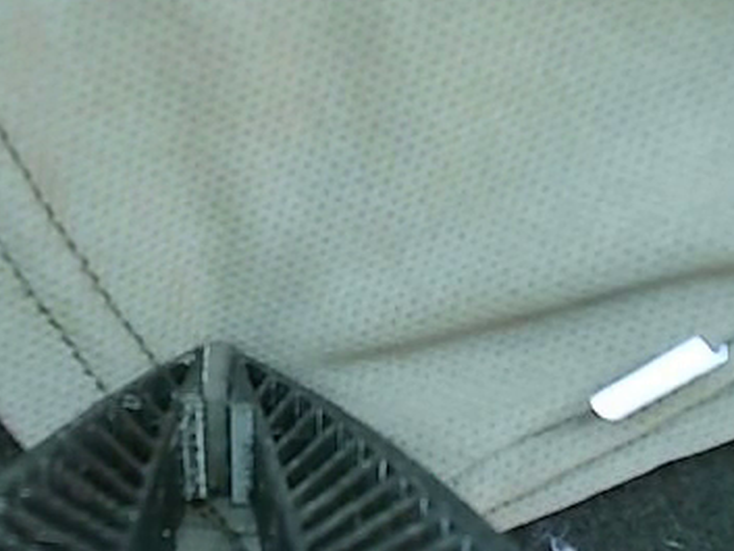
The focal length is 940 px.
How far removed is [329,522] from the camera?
0.094 metres

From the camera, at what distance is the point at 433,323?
12.6 centimetres

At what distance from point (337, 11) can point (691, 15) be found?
48mm

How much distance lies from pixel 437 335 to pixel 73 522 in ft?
0.183

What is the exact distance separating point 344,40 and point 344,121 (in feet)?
0.035

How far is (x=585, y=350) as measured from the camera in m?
0.132

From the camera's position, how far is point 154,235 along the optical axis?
0.405ft

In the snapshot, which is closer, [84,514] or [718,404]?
[84,514]

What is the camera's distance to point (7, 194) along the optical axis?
118 mm

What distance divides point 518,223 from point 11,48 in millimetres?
69

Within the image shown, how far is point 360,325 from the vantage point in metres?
0.126

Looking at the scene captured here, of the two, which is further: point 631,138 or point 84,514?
point 631,138

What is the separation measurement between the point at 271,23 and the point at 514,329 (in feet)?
0.173

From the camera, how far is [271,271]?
126 millimetres

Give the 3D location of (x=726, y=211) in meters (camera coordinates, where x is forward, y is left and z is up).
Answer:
(0.130, -0.048, 0.009)

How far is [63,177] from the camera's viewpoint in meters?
0.120

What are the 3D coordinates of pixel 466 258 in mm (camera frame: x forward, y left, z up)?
(123, -13, 2)

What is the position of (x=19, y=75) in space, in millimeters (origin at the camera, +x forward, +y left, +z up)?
(117, 44, 25)

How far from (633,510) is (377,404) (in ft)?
0.147

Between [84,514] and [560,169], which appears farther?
[560,169]

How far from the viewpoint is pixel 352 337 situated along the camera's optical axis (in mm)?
127
